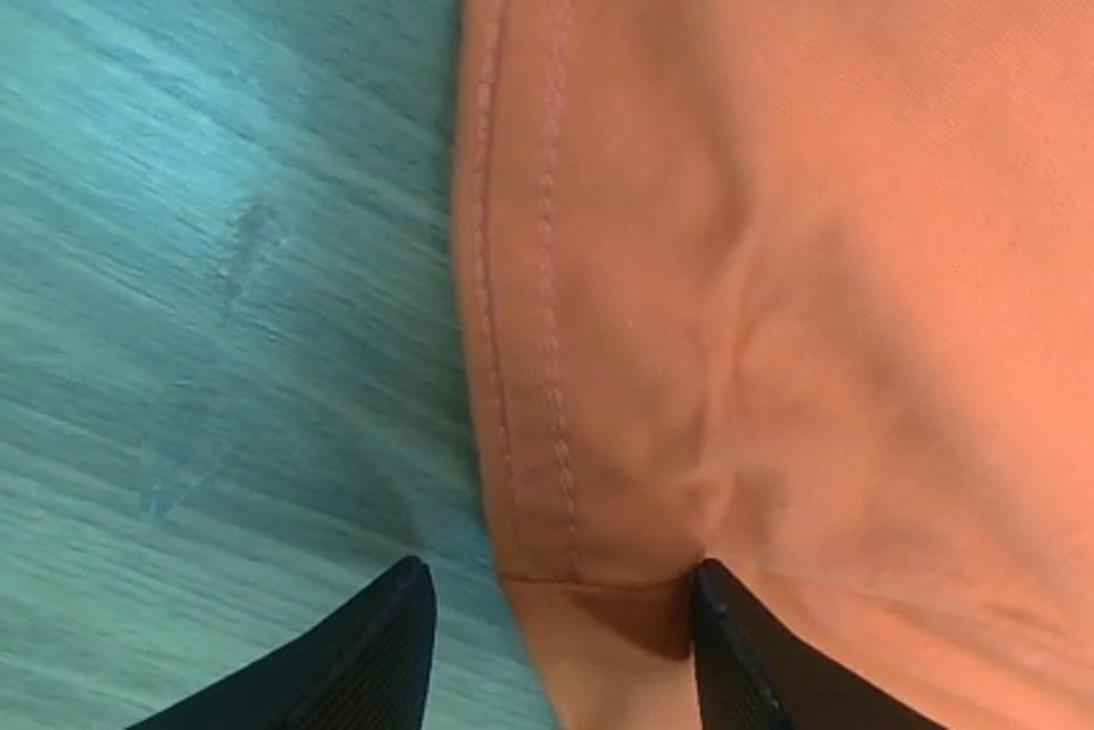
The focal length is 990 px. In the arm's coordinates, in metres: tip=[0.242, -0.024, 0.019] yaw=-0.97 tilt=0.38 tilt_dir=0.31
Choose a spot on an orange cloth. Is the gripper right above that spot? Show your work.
Orange cloth: pixel (931, 193)
Going straight down, the gripper lands at: (552, 558)
Error right in the image ≈ 0.052 m
Error up in the image ≈ 0.055 m
Image right, in the arm's axes = (cos(yaw), sin(yaw)) = (cos(-0.97), sin(-0.97)) = (0.565, -0.825)
Image up, in the arm's axes = (-sin(yaw), cos(yaw)) = (0.825, 0.565)
Move = error right × image right + error up × image up = 0.052 × (0.565, -0.825) + 0.055 × (0.825, 0.565) = (0.075, -0.012) m
Goal = tip + move = (0.242, -0.024) + (0.075, -0.012) = (0.317, -0.036) m
Distance to move = √(0.075² + (-0.012)²) = 0.076 m
Lined up (within 0.02 m)? 0.076 ≥ 0.02, so no
